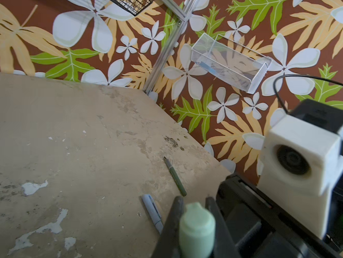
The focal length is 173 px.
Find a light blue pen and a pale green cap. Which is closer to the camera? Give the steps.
Light blue pen: pixel (152, 209), depth ≈ 33.1 cm
Pale green cap: pixel (196, 226), depth ≈ 6.2 cm
Comparison: 6.2 < 33.1
Answer: pale green cap
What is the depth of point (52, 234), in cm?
22.9
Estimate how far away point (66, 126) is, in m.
0.394
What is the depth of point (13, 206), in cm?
22.9
